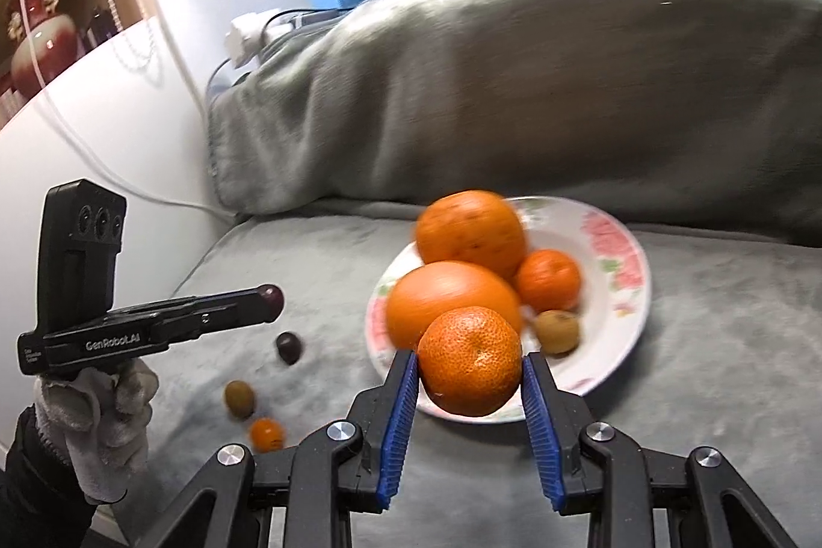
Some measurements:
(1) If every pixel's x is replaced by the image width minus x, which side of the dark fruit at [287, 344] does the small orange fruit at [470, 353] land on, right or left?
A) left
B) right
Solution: A)
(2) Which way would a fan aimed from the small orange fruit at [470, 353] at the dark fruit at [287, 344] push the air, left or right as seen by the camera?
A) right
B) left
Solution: B)
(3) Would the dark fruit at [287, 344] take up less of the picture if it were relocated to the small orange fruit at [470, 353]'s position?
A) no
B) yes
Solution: A)
